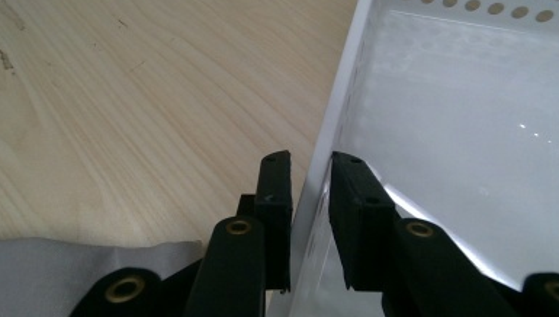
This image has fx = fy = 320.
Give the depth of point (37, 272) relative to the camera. roughly 14.8 cm
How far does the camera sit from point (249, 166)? roughly 18.4 cm
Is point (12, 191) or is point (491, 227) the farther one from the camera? point (12, 191)
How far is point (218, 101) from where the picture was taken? roughly 20.4 cm
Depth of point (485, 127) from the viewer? roughly 18.3 cm
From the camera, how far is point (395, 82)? roughly 19.8 cm
